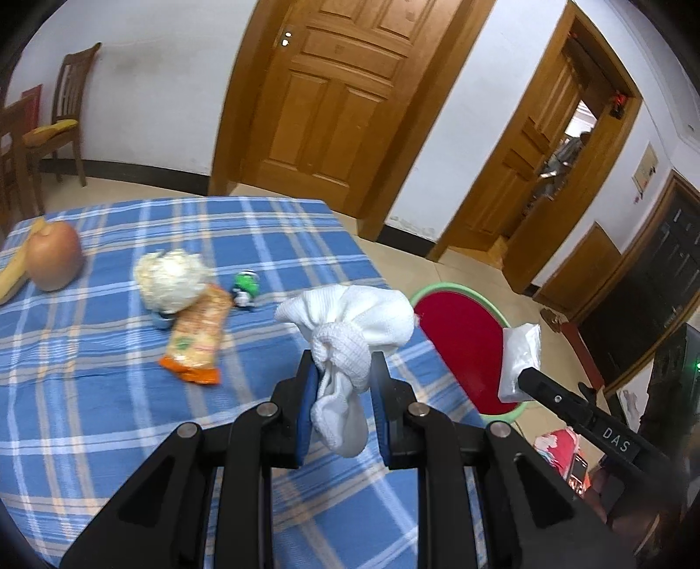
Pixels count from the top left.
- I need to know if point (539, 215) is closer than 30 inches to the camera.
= no
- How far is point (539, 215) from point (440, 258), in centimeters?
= 104.3
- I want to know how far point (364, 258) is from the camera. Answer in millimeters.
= 372
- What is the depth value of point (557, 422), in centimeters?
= 100.9
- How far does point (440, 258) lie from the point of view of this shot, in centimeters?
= 160.3
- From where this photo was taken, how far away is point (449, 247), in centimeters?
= 187.0
